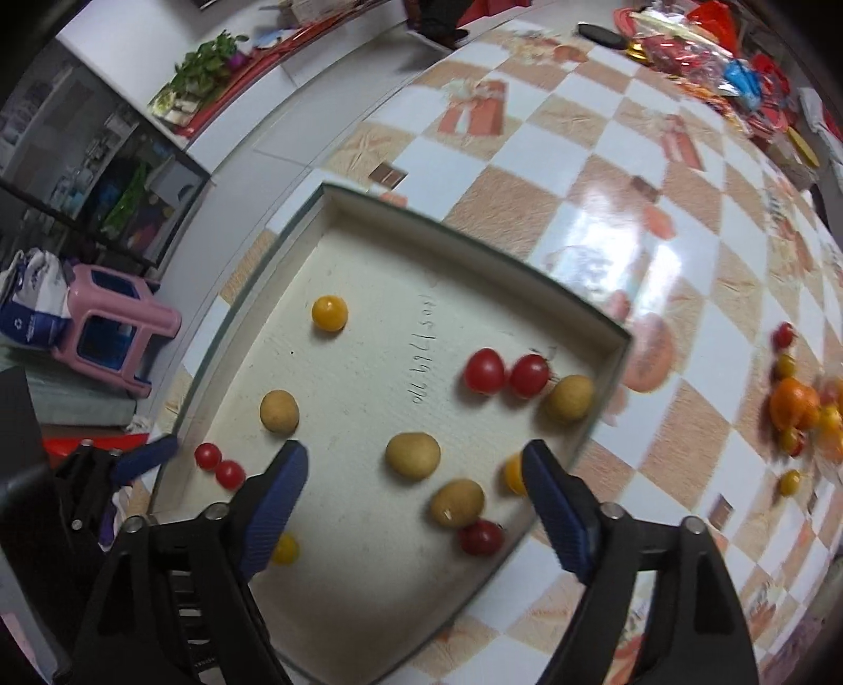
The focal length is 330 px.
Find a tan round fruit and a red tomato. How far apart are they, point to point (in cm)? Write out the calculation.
Tan round fruit: pixel (414, 455), depth ≈ 15.4 cm
Red tomato: pixel (484, 374), depth ≈ 15.6 cm
Gap across the image ≈ 5.2 cm
Depth gap = 15.6 - 15.4 = 0.2 cm
Total distance = √(gap across the image² + depth gap²) = √(5.2² + 0.2²) = 5.2 cm
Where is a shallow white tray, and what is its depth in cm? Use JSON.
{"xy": [379, 576], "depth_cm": 16.4}
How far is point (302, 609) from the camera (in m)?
0.168
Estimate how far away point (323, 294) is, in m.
0.202
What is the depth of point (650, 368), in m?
0.157
